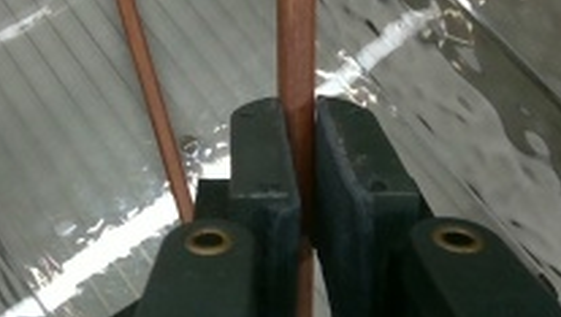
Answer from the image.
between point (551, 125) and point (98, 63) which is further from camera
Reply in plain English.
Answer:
Point (98, 63) is farther.
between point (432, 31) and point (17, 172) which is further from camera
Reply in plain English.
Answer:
Point (17, 172) is farther.
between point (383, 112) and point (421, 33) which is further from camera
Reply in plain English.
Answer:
Point (383, 112) is farther.
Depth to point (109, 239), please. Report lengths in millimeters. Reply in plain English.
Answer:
Roughly 211 mm from the viewpoint.
